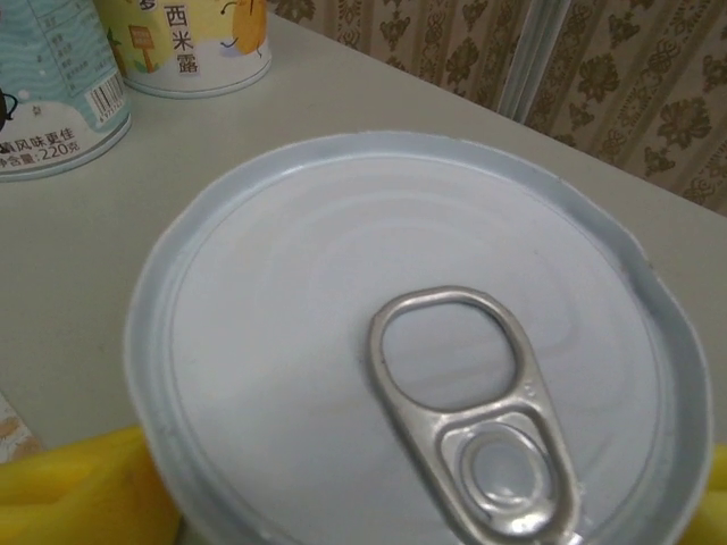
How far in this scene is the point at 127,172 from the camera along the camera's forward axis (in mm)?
163

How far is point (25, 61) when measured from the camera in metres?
0.14

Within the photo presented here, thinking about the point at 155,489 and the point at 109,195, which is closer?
the point at 155,489

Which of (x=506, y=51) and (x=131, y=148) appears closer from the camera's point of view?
(x=131, y=148)

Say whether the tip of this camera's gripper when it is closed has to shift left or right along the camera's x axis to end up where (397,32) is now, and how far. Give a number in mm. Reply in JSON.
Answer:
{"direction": "right", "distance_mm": 36}

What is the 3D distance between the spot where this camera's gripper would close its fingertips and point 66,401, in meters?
0.08

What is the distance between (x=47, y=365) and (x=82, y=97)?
3.85 inches

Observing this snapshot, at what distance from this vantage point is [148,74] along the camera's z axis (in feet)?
0.63

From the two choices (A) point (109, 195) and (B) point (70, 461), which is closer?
(B) point (70, 461)

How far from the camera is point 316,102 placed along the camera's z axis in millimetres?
205

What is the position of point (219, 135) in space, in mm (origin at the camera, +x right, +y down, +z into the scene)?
(-61, -57, 183)

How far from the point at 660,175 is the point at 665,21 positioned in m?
0.21

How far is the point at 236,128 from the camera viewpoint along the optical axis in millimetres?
187

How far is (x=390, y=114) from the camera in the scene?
0.667ft

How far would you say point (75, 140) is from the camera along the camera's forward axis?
6.21 inches

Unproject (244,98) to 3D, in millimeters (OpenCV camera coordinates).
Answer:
(-56, -80, 202)

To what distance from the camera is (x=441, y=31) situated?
0.60 metres

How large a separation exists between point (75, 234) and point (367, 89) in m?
0.14

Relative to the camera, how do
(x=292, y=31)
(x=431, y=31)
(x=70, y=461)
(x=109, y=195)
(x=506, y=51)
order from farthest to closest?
(x=506, y=51) → (x=431, y=31) → (x=292, y=31) → (x=109, y=195) → (x=70, y=461)

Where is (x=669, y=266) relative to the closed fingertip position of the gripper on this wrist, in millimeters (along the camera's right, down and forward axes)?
(105, -37, 61)

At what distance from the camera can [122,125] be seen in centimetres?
17.6

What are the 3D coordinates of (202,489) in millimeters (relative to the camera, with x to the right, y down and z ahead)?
(-25, 33, 67)

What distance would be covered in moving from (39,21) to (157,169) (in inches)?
2.11

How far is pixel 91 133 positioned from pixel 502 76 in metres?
0.73

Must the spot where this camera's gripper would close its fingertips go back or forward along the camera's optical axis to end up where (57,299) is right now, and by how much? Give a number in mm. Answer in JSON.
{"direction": "forward", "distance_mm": 32}

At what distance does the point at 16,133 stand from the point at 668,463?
196 mm

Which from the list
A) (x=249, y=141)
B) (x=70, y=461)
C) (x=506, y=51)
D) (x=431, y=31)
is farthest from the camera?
(x=506, y=51)
